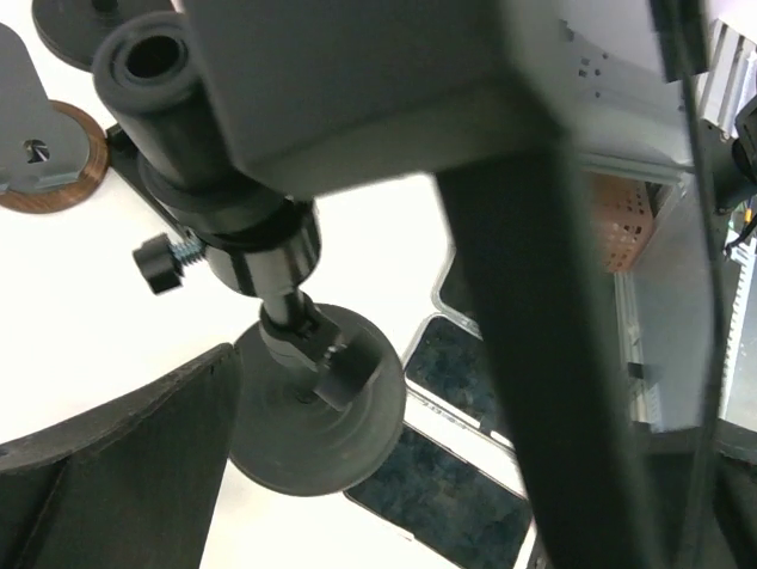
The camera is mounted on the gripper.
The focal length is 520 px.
[request] Suppose the wooden disc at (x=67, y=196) gets flicked horizontally so it leaves the picture as soon as possible. Does it go left or right? Answer in JSON.
[reply] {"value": "left"}
[request] If this picture were rotated 180 degrees, would the phone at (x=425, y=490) end up to the right or left of the wooden disc? Answer in JSON.
[reply] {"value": "left"}
[request] Which half of the picture (right or left) would you mask so that the part of the round-based pole stand at (x=67, y=41) disappears? Answer in JSON.
[reply] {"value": "left"}
